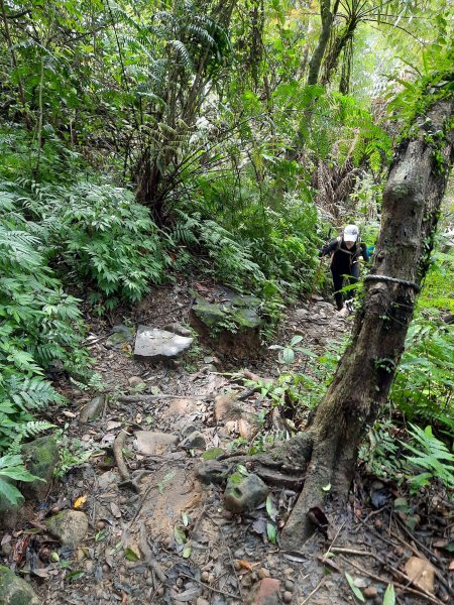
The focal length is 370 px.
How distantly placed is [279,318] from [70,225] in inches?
115

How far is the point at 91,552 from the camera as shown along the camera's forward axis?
1974 mm

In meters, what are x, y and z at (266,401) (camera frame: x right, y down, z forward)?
(0.33, 0.83, 3.09)

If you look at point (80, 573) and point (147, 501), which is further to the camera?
point (147, 501)

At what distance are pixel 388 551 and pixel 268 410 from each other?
1299 millimetres

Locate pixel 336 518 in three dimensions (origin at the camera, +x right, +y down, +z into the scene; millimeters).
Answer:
(521, 1030, 1764)

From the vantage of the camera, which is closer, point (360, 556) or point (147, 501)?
point (360, 556)

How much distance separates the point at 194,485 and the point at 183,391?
128 cm

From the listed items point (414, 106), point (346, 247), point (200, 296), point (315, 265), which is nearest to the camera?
point (414, 106)

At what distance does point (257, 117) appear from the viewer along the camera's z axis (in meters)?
4.88

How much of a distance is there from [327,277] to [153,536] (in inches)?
245

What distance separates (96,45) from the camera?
5.09 meters

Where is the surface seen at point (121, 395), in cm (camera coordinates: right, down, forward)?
(-90, 80, 317)

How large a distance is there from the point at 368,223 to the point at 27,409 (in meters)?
5.92

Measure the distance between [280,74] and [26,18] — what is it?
4.02m

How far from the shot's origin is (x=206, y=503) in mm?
2041

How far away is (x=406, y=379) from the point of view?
2.26 m

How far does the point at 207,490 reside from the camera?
211cm

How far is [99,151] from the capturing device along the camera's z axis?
5.66 m

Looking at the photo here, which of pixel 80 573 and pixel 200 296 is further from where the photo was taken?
pixel 200 296

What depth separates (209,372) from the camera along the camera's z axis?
3.78 m

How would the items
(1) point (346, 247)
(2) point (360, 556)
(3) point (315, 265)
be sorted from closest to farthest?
(2) point (360, 556), (1) point (346, 247), (3) point (315, 265)

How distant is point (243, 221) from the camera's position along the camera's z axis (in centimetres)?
581
